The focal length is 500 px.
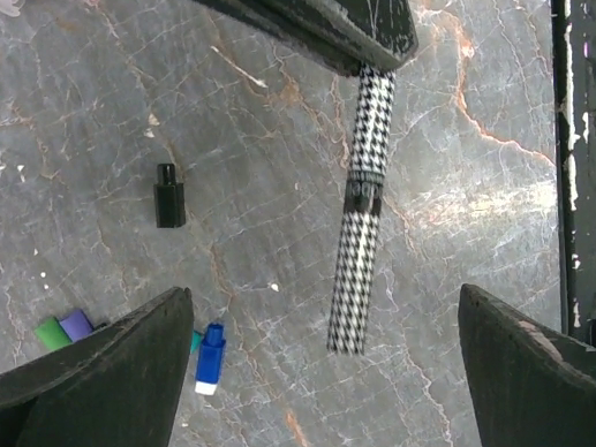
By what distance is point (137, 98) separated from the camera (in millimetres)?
266

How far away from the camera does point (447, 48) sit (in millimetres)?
249

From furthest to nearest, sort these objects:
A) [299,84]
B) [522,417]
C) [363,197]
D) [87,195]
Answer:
[87,195] → [299,84] → [363,197] → [522,417]

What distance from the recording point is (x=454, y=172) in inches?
10.30

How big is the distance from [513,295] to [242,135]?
6.86 inches

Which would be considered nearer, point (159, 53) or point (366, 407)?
point (159, 53)

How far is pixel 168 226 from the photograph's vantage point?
0.269 metres

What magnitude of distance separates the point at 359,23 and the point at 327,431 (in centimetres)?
25.6

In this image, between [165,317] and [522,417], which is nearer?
[522,417]

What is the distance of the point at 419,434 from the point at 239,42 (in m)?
0.247

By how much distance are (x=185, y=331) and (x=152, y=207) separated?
150mm

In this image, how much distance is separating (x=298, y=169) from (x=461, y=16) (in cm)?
11.3

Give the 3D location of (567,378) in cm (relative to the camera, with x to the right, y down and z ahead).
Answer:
(4.4, 2.5, 7.8)

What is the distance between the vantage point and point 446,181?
10.35 inches

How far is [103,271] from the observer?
11.35 inches

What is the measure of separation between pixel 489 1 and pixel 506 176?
3.48 inches

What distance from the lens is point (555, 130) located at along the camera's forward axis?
253 mm

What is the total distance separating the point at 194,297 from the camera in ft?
0.943

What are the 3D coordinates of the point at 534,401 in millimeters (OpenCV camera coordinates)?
(45, 34, 90)

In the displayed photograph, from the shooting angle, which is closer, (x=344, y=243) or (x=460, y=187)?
(x=344, y=243)

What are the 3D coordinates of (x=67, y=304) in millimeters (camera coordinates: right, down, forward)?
(-132, 47, 294)

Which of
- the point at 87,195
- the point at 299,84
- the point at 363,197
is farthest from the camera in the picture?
the point at 87,195

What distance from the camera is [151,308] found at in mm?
124
